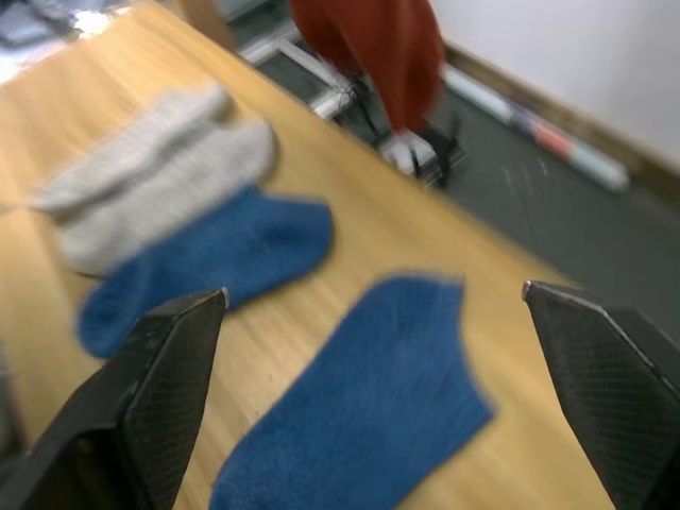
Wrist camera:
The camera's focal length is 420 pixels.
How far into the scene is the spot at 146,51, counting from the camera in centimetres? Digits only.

45.2

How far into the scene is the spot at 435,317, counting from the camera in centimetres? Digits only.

23.3

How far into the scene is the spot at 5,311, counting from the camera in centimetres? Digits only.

29.9

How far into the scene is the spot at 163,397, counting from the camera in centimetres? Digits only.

6.8

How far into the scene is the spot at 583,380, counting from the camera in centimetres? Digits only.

7.7

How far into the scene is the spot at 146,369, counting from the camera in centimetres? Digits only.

6.4

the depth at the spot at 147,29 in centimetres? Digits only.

47.8

